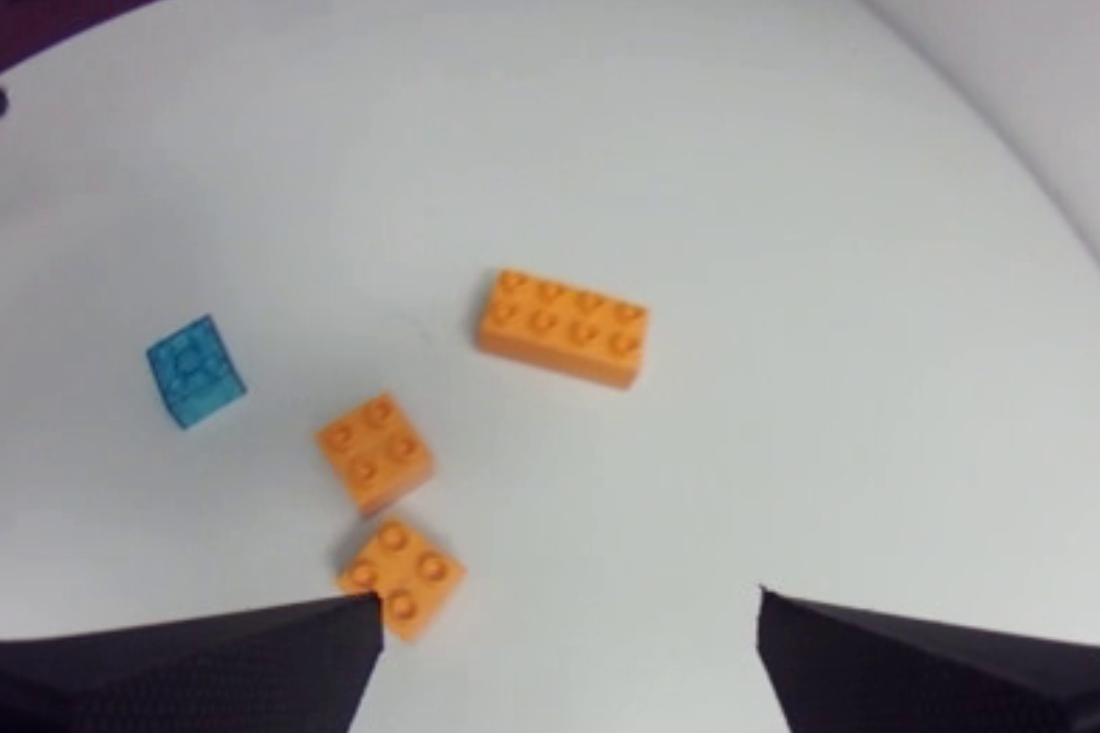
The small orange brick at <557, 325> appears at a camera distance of 24.4 centimeters.
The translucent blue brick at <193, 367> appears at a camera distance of 21.1 centimeters.
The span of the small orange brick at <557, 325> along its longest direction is 6.2 centimeters.
